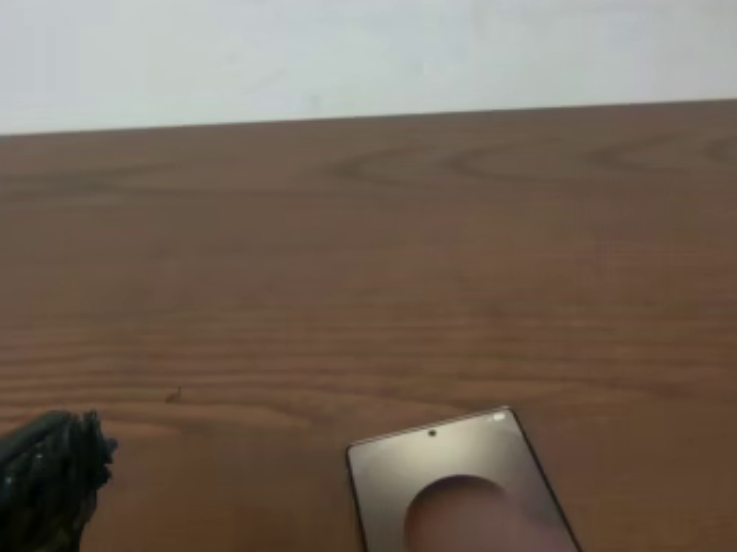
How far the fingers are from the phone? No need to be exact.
The fingertips are 0.20 meters from the phone.
